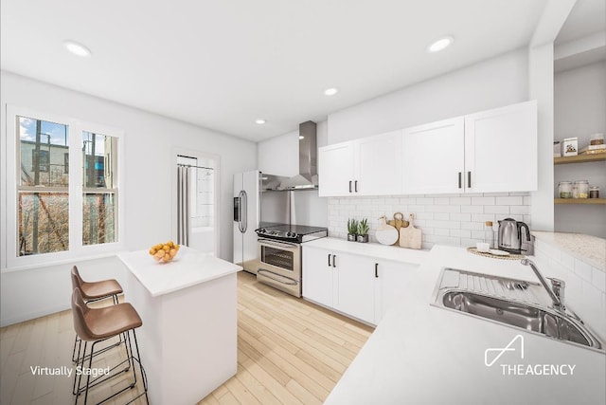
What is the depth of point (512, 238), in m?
1.850
